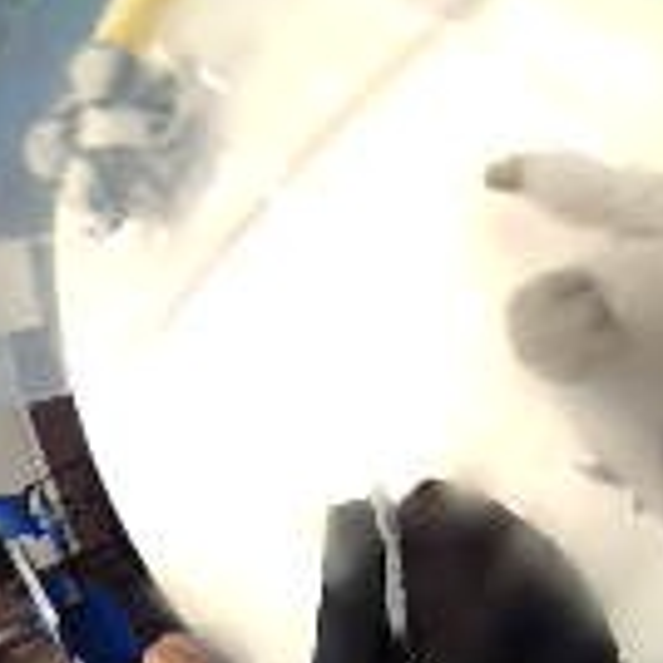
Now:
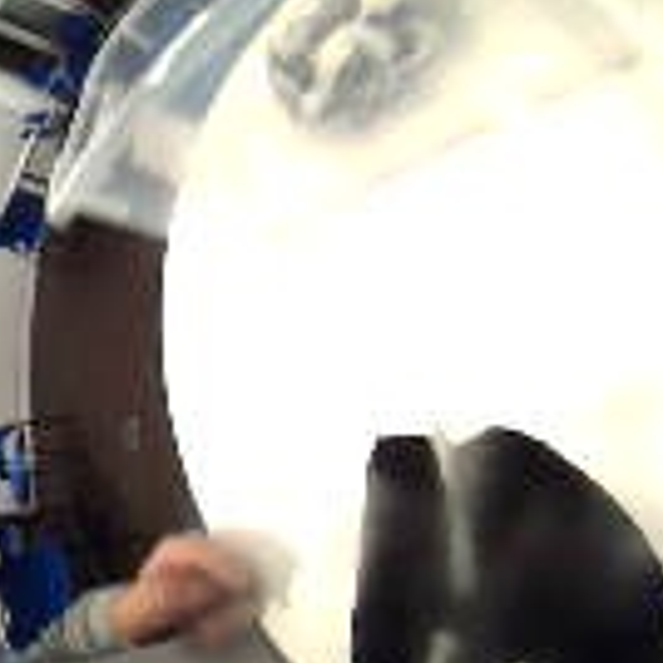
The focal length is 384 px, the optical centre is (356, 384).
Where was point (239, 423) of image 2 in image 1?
[168, 540]
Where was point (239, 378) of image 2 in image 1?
[153, 500]
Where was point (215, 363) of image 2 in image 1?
[132, 484]
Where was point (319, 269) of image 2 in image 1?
[173, 398]
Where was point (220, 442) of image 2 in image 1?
[161, 554]
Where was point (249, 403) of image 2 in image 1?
[168, 524]
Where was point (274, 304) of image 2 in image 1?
[153, 431]
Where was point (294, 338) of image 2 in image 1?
[177, 468]
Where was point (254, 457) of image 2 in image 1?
[188, 570]
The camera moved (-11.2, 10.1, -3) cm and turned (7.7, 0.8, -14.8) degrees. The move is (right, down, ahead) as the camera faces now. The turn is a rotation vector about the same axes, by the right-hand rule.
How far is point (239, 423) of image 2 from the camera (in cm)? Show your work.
Match in image 1: (168, 540)
Lens distortion: too large to triangulate
Depth: about 32.2 cm
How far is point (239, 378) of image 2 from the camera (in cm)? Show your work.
Match in image 1: (153, 500)
Lens distortion: too large to triangulate
Depth: about 32.7 cm
